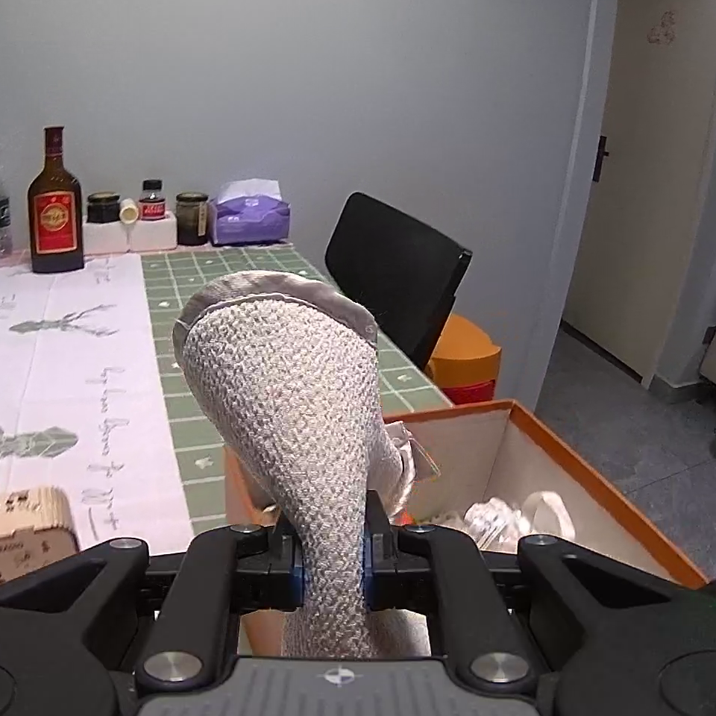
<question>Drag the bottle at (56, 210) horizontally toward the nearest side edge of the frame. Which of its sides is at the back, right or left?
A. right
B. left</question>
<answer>A</answer>
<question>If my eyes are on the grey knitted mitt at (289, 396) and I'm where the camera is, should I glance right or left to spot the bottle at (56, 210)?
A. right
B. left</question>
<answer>B</answer>
